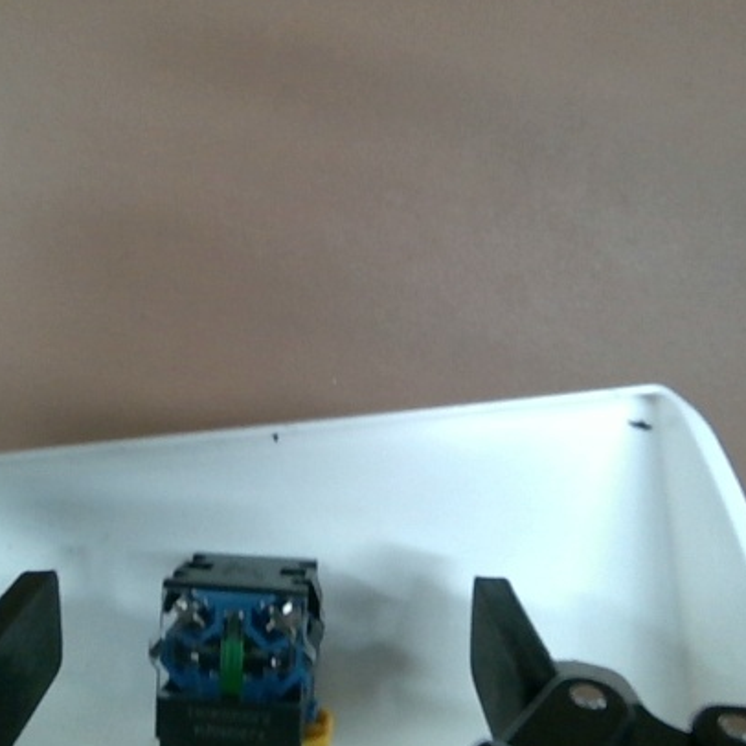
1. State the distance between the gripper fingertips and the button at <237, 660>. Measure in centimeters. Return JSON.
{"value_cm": 1.8}
